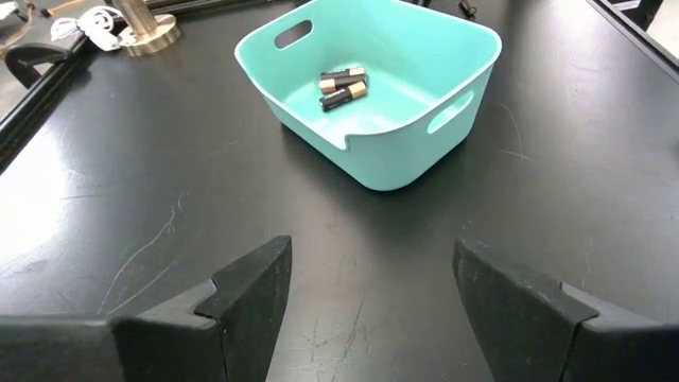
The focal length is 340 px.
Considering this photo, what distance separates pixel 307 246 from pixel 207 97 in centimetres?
29.5

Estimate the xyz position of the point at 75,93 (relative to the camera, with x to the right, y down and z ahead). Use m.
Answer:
(-0.418, -0.159, 0.533)

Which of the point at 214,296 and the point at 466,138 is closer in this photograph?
the point at 214,296

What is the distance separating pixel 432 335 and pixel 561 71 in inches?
13.36

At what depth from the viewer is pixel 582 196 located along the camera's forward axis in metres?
0.274

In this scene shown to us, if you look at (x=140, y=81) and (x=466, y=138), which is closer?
(x=466, y=138)

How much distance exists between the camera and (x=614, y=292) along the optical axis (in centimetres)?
22.4

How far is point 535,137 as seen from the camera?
325 millimetres

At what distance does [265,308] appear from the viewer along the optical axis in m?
0.081

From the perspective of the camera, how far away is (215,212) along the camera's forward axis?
12.76 inches

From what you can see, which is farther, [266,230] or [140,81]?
[140,81]

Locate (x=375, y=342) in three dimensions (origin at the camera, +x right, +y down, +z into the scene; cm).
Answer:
(2.1, 9.7, 22.5)

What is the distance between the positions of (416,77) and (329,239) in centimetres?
21.6

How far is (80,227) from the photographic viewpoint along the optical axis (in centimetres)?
34.1

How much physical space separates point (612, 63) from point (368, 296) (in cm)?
38.3

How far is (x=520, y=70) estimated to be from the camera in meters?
0.396

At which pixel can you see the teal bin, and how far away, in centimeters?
(371, 89), 40.9 centimeters

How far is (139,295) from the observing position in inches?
10.95
